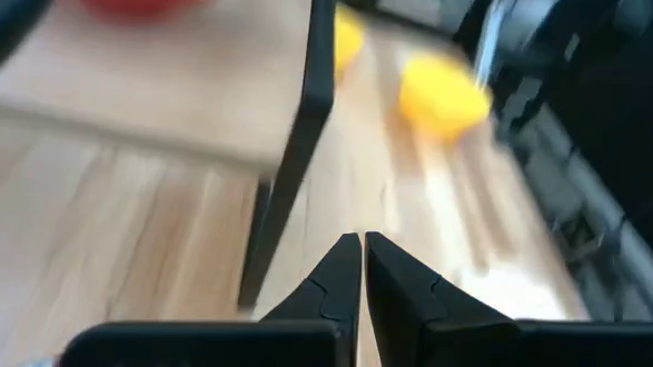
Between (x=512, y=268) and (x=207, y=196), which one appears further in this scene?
(x=512, y=268)

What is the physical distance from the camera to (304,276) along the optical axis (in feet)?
0.890

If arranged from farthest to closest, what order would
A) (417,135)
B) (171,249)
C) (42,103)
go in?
(417,135) → (171,249) → (42,103)

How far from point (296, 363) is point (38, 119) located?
5.61 inches

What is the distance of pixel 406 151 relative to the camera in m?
0.411

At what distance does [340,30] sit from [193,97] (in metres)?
0.385

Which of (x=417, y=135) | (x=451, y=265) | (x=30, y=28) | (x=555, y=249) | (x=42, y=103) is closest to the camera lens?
(x=42, y=103)

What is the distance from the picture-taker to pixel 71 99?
131 mm

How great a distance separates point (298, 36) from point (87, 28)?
0.342ft

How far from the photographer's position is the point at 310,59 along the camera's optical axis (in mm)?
129

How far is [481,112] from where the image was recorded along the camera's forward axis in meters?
0.437

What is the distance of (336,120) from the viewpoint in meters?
0.410

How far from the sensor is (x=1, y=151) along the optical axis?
0.879ft

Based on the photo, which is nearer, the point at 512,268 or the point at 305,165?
the point at 305,165

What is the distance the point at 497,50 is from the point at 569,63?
0.612ft

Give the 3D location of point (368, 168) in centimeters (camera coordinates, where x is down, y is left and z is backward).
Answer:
(-1.5, -4.4, -37.3)

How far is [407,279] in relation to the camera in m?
0.073

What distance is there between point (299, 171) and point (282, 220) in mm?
34

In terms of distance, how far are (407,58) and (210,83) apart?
18.70 inches

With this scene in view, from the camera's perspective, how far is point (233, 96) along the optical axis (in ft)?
0.520

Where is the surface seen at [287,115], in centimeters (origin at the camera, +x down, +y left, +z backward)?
(-3.0, 1.7, -16.0)

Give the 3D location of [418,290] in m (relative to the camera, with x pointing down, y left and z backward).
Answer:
(0.021, -0.018, -0.068)

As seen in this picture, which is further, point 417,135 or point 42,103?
point 417,135
